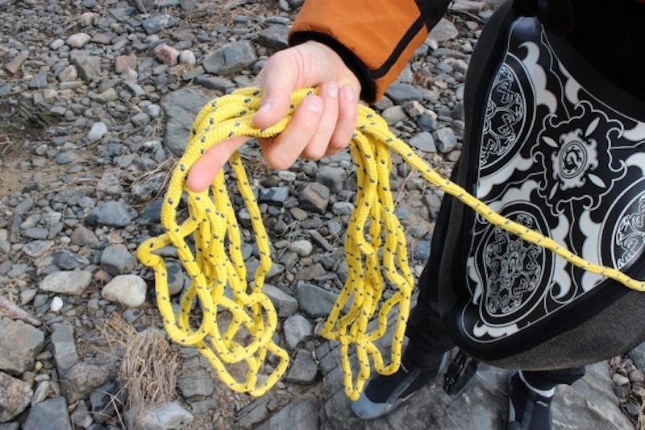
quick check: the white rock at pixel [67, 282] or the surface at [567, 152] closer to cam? surface at [567, 152]
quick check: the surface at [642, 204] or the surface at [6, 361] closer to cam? surface at [642, 204]
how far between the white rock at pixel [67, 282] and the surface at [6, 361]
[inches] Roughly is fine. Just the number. 9
